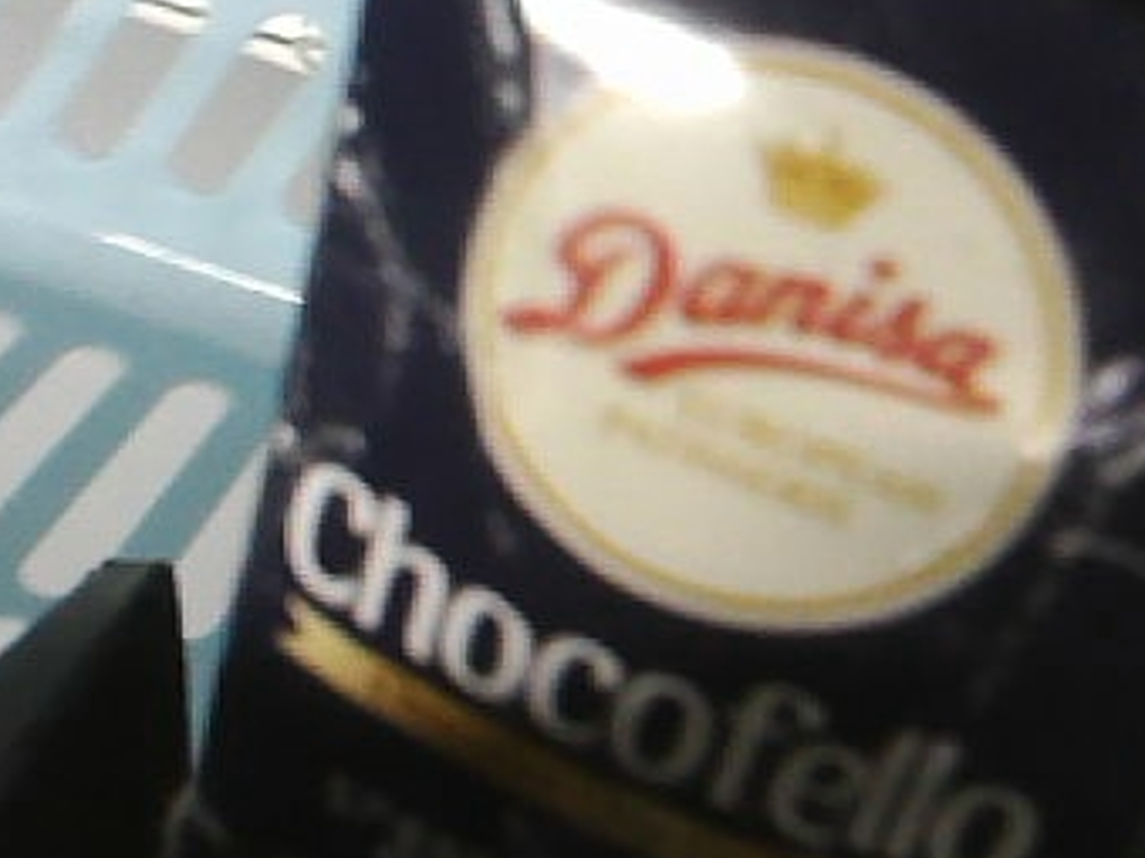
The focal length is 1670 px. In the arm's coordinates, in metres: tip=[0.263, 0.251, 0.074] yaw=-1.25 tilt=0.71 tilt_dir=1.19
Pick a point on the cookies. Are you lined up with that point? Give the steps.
Cookies: pixel (744, 518)
Where the gripper would land if lowered straight down: (573, 682)
Offset right in the image ≈ 0.032 m
Offset up in the image ≈ 0.016 m
Image right, in the arm's axes = (cos(yaw), sin(yaw)) = (cos(-1.25), sin(-1.25)) = (0.315, -0.949)
Image up, in the arm's axes = (-sin(yaw), cos(yaw)) = (0.949, 0.315)
Move = offset right * image right + offset up * image up = 0.032 * (0.315, -0.949) + 0.016 * (0.949, 0.315) = (0.025, -0.025) m
Target = tip + move = (0.263, 0.251) + (0.025, -0.025) = (0.288, 0.226) m
Length of the move = sqrt(0.025^2 + (-0.025)^2) = 0.035 m
Lined up (within 0.02 m)? 0.035 >= 0.02, so no
